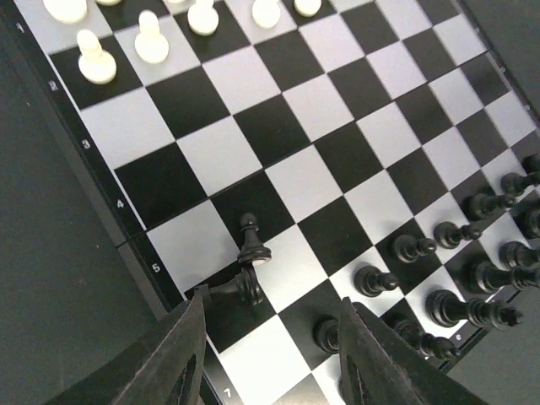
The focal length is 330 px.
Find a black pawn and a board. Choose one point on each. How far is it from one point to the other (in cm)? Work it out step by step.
Black pawn: pixel (372, 282), depth ≈ 16.0 cm
Board: pixel (351, 124), depth ≈ 18.7 cm
Offset across the image ≈ 8.3 cm
Depth offset = 18.7 − 16.0 = 2.7 cm
Distance = √(offset across the image² + depth offset²) = √(8.3² + 2.7²) = 8.7 cm
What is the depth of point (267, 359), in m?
0.150
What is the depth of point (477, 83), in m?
0.221
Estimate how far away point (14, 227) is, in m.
0.149
